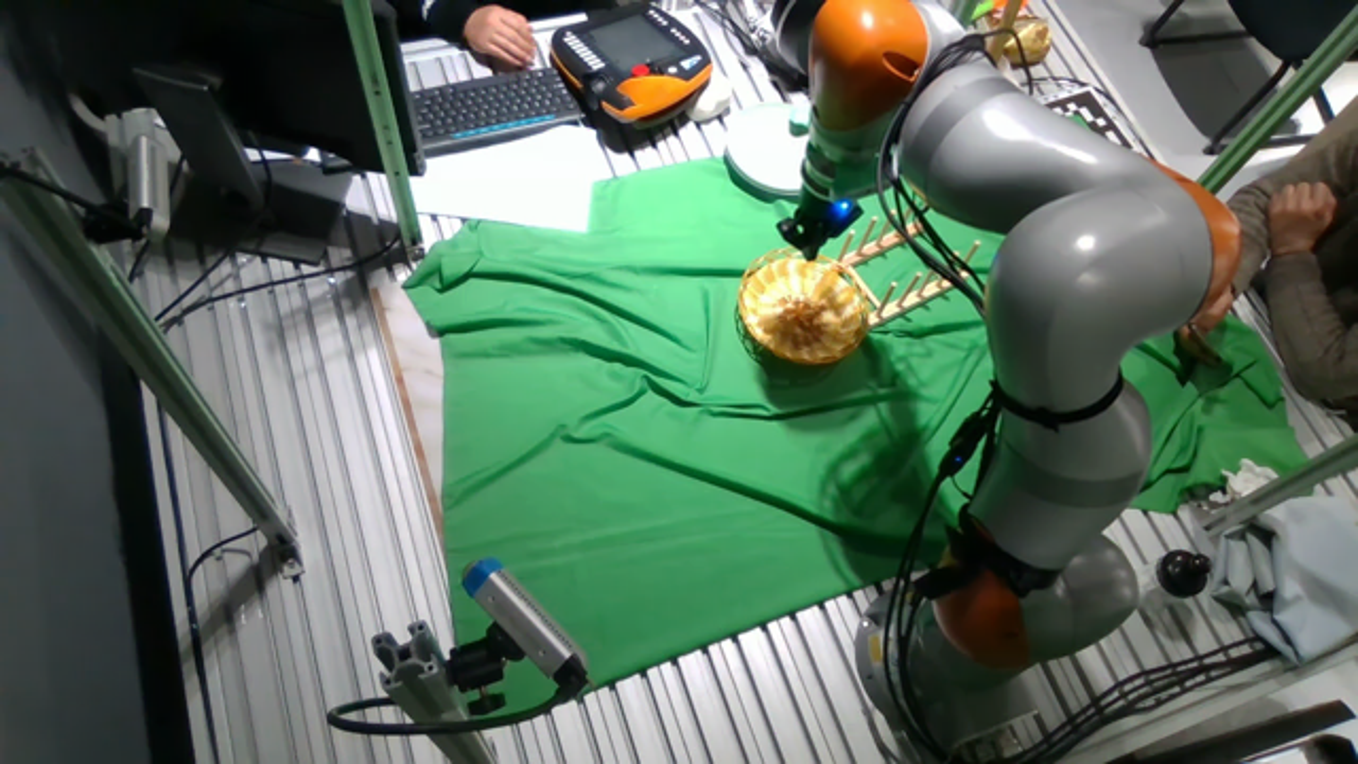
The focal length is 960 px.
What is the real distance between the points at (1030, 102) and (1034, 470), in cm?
33.8
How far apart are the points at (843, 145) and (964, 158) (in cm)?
26.2
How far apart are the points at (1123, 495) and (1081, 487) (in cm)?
4.5
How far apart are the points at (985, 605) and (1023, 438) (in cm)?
18.0
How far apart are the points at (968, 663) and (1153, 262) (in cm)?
45.1
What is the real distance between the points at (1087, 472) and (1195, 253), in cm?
21.1
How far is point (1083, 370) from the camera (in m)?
0.787
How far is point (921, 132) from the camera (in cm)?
92.2
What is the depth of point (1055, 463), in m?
0.867
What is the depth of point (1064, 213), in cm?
78.2
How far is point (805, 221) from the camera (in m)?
1.290
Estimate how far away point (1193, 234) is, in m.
0.762
